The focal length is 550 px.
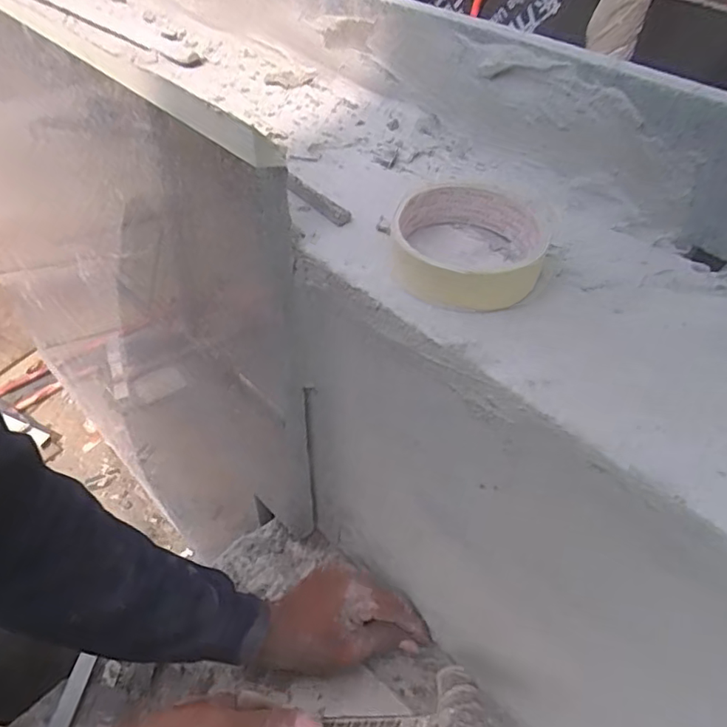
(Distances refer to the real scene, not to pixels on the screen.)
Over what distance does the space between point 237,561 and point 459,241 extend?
0.390 metres

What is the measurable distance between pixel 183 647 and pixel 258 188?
0.335 m

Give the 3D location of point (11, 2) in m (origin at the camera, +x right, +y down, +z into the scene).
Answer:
(-0.252, -0.258, 0.391)

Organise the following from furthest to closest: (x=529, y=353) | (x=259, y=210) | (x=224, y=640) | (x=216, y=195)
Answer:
(x=224, y=640) → (x=216, y=195) → (x=259, y=210) → (x=529, y=353)

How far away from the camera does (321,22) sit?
0.442 metres

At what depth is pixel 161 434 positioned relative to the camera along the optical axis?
1.524 m

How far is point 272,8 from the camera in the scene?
0.472m

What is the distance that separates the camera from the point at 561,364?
0.248 metres

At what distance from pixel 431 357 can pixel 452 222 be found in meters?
0.106

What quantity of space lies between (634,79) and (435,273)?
17.0 cm

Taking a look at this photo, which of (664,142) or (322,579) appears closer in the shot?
(664,142)

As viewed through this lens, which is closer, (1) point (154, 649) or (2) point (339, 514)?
(1) point (154, 649)

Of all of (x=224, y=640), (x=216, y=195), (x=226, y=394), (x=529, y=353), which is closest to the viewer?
(x=529, y=353)

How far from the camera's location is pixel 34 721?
45.4cm

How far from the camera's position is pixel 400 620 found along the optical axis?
17.49 inches

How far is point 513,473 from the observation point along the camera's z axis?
0.275m

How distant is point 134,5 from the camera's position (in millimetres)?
611

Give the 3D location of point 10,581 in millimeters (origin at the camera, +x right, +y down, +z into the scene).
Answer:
(-216, 133, 335)

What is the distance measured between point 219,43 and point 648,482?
1.753 feet

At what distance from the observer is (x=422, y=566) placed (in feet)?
1.400

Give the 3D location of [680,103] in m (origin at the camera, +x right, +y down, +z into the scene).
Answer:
(0.172, -0.141, 0.297)

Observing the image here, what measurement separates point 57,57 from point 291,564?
466 mm

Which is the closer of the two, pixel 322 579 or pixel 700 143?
pixel 700 143
